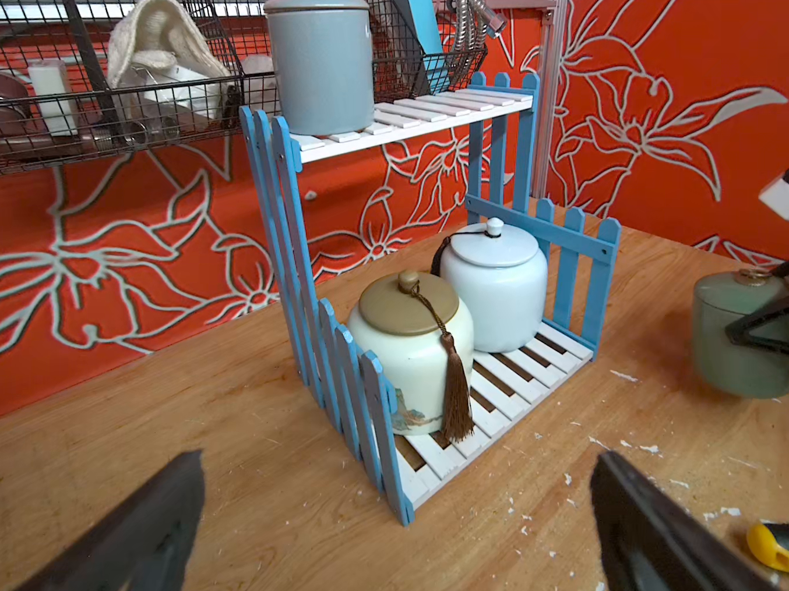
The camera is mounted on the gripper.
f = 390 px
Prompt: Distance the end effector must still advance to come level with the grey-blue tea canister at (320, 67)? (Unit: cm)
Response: 24.3 cm

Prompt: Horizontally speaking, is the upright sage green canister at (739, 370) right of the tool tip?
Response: yes

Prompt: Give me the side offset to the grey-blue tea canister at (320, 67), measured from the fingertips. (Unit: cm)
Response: left by 5.1 cm

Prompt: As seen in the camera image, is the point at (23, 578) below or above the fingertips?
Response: below

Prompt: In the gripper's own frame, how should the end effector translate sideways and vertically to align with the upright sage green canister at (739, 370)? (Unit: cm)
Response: right by 32.0 cm, down by 17.0 cm

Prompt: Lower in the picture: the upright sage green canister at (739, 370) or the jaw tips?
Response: the jaw tips

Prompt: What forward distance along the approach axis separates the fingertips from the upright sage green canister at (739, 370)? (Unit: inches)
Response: 8.3 in

